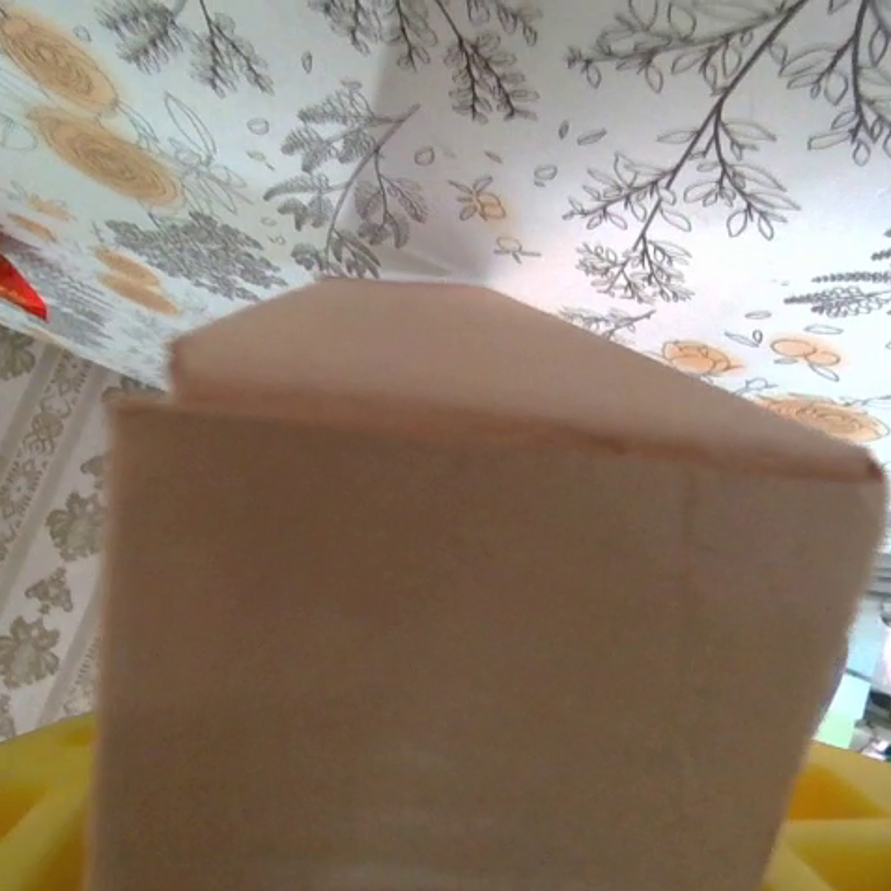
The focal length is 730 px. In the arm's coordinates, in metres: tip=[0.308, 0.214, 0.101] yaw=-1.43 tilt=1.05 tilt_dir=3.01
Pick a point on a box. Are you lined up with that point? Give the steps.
Box: pixel (484, 617)
Spot straight below the gripper: (634, 114)
Gap right in the picture ≈ -0.001 m
Gap up in the picture ≈ 0.049 m (measured parallel to the ground, though from here the point appears below the landing spot)
Picture right, in the arm's axes = (cos(yaw), sin(yaw)) = (cos(-1.43), sin(-1.43)) = (0.140, -0.990)
Picture up, in the arm's axes = (-sin(yaw), cos(yaw)) = (0.990, 0.140)
Move = gap right × picture right + gap up × picture up = -0.001 × (0.140, -0.990) + 0.049 × (0.990, 0.140) = (0.048, 0.008) m
New position = tip + move = (0.308, 0.214) + (0.048, 0.008) = (0.356, 0.222) m
Length of the move = √(0.048² + 0.008²) = 0.049 m
Lined up (within 0.02 m)? 0.049 ≥ 0.02, so no
